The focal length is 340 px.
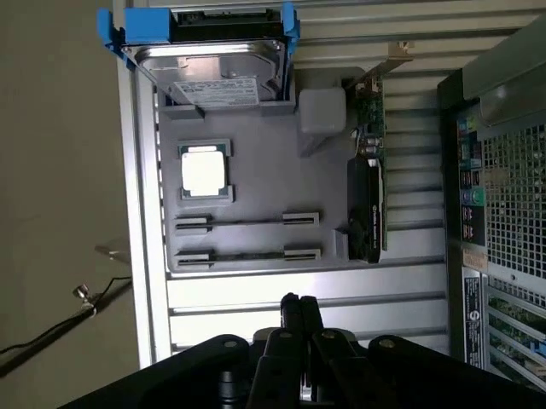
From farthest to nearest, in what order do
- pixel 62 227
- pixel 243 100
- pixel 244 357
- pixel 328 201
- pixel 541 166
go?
pixel 62 227, pixel 328 201, pixel 243 100, pixel 541 166, pixel 244 357

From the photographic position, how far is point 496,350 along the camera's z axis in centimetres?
32.8

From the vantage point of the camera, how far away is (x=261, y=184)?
1.136 ft

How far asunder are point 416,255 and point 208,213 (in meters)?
0.227

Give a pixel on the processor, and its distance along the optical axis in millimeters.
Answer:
[204, 169], 334 millimeters

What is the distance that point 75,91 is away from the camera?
124.2cm

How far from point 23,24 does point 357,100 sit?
4.919 ft

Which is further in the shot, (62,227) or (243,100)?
(62,227)

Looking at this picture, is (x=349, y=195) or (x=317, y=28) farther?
(x=317, y=28)

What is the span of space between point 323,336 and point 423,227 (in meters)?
0.292

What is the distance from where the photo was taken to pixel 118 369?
1.250m

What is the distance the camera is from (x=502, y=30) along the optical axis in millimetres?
350

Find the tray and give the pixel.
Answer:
(265, 169)

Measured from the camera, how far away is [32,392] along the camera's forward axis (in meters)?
1.269

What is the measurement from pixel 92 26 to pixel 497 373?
4.966 feet

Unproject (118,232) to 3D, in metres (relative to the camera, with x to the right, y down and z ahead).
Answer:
(-0.571, 0.088, 1.238)

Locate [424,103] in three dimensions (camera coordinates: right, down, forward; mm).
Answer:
(161, -111, 354)

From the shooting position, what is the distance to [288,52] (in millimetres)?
217

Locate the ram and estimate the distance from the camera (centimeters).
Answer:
(247, 222), 34.4 centimeters

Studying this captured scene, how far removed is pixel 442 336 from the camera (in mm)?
363
